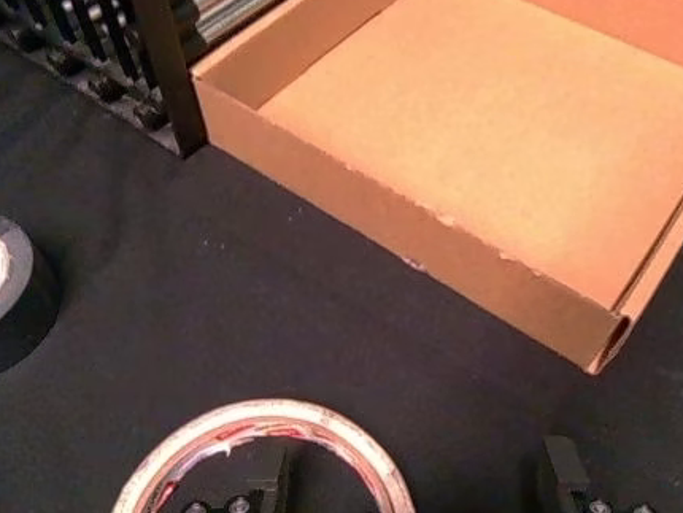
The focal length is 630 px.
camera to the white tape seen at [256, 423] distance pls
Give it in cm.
21.2 cm

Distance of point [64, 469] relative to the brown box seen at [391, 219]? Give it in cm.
14.0 cm

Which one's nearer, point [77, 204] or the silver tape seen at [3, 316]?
the silver tape seen at [3, 316]

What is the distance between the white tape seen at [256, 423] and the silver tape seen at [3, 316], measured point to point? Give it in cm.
9.2 cm

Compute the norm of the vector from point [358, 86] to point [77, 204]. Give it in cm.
14.1 cm

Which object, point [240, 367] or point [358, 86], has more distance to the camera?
point [358, 86]

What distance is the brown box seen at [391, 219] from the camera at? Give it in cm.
23.8 cm

